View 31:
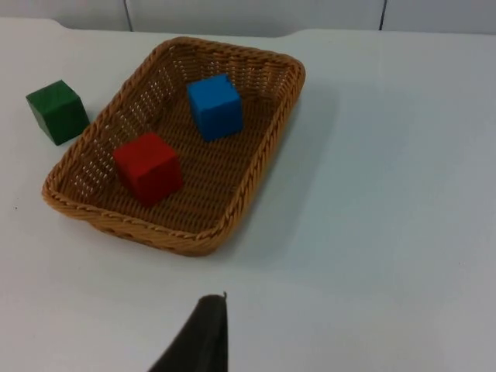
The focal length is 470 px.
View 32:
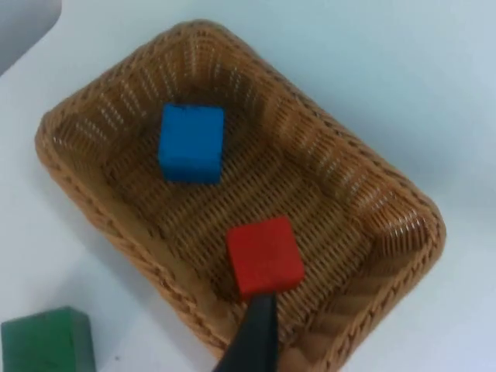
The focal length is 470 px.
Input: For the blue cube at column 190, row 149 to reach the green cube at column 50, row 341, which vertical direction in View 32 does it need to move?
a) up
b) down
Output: b) down
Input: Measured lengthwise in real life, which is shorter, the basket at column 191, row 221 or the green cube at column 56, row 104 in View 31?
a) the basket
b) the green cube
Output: b) the green cube
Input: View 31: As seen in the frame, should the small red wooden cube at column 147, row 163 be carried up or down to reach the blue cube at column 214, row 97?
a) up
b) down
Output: a) up
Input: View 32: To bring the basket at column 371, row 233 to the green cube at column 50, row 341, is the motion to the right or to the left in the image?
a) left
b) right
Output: a) left
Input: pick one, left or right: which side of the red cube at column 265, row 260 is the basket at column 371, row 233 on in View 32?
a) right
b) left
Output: a) right
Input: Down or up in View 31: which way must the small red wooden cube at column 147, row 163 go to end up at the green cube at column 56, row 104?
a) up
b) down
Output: a) up
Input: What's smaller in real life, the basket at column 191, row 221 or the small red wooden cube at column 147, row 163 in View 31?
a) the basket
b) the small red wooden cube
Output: b) the small red wooden cube
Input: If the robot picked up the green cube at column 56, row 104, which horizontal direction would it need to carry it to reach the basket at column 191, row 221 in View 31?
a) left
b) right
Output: b) right
